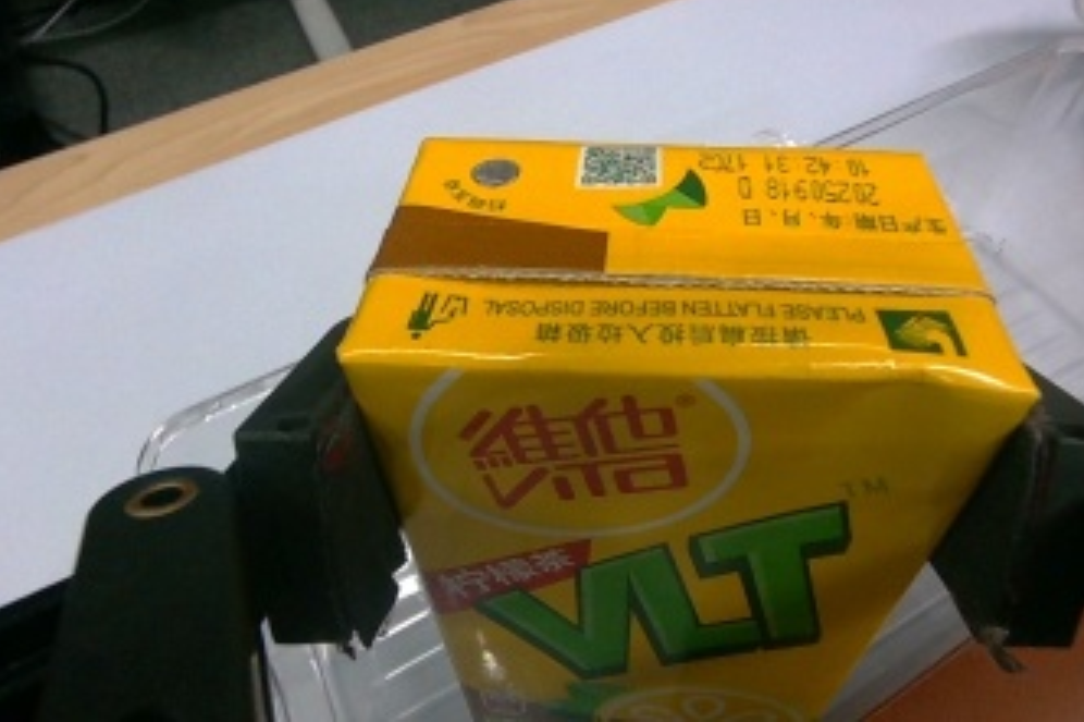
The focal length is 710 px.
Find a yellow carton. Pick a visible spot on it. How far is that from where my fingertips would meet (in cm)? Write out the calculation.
Where the fingertips would meet: pixel (642, 378), depth ~ 11.4 cm
Yellow carton: pixel (690, 380), depth ~ 7.0 cm
Ahead = object depth - fingertip depth = 7.0 - 11.4 = -4.4 cm
Right of the fingertips ~ 0.1 cm
Down from the fingertips ~ -0.3 cm
Total distance = sqrt(ahead**2 + right**2 + down**2) = sqrt((-4.4)**2 + 0.1**2 + (-0.3)**2) = 4.4 cm
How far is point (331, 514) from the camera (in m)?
0.071
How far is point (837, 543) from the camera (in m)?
0.084
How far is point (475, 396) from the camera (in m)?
0.073
